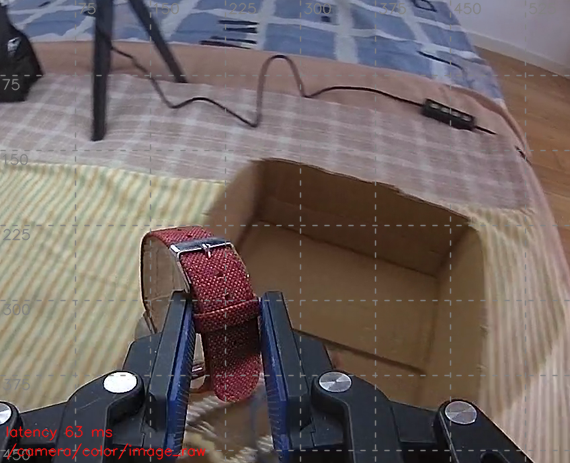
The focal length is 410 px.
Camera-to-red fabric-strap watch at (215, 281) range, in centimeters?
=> 11.6 cm
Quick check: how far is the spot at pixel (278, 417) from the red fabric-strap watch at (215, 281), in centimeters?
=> 4.8 cm
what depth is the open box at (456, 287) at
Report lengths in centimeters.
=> 26.6 cm
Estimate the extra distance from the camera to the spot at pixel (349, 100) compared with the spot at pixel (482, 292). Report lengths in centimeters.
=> 22.6 cm
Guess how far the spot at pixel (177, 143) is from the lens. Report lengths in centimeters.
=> 38.0 cm
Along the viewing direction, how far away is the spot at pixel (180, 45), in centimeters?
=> 50.7 cm
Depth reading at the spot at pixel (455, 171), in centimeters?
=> 39.9 cm
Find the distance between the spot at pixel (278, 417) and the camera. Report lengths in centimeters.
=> 7.9 cm
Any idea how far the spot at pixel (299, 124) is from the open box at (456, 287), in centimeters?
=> 23.6 cm
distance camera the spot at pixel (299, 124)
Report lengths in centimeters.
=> 41.7 cm
